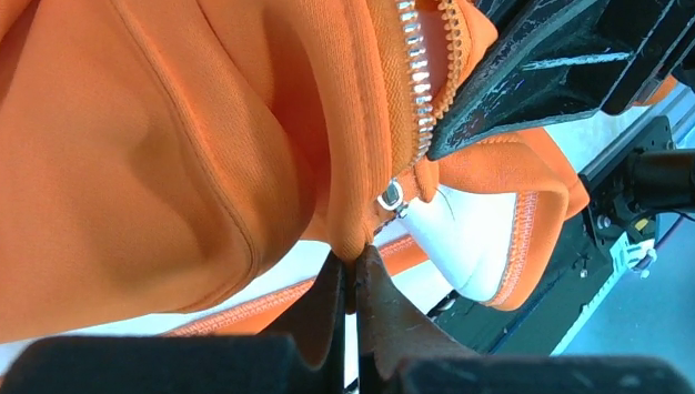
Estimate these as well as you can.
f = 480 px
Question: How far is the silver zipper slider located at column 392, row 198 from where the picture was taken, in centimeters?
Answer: 13.5 cm.

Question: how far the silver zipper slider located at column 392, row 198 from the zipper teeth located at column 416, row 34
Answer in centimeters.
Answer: 4.5 cm.

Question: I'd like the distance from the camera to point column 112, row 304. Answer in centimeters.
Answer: 14.0 cm.

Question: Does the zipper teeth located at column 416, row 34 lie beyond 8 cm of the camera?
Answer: Yes.

